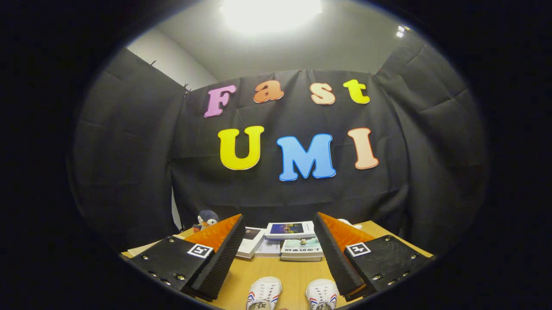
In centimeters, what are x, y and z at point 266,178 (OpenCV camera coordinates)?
(-8.9, 13.2, 89.8)

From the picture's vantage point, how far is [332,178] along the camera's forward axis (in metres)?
0.831

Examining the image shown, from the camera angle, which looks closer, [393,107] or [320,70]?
[393,107]

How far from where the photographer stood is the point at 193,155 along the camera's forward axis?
0.989 meters

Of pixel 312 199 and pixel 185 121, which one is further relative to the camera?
pixel 185 121

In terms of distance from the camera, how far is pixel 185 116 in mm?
1070

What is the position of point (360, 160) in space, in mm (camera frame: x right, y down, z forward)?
(516, 2, 805)

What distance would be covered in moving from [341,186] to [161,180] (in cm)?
134.8

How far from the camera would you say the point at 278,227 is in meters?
0.622

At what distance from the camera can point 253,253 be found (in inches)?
17.85

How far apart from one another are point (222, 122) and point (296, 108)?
0.582 metres

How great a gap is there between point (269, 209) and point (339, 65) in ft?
8.261

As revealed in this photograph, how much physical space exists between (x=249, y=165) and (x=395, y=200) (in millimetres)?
1023

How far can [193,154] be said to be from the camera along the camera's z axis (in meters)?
0.990

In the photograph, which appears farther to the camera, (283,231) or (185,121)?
(185,121)

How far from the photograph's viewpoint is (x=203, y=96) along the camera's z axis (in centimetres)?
109.6

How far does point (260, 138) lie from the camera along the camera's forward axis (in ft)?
3.093

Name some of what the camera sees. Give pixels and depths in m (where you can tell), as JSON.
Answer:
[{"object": "wooden table", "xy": [293, 271]}, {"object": "small plush penguin", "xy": [205, 221], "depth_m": 0.529}]
